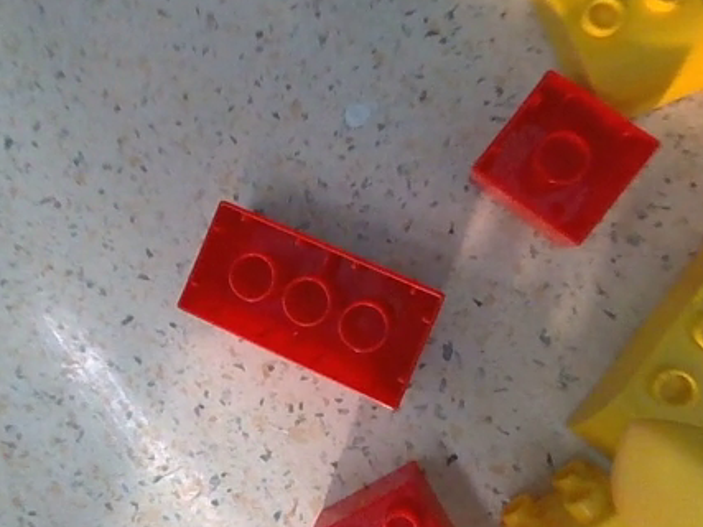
Is the hand placed to the right of the yellow brick seen at x=621, y=4? True or false? False
In the image, should the red lego seen at x=307, y=300 move up or down to reach the yellow brick seen at x=621, y=4? Up
which direction does the yellow brick seen at x=621, y=4 need to be dragged to reach the red lego seen at x=307, y=300, right or left? Left
Moving forward 20 centimeters, would the gripper's fingertips go farther than the yellow brick seen at x=621, y=4? True or false? True
fingertips short of the red lego seen at x=307, y=300 after moving the gripper 11 centimeters forward? True or false? False
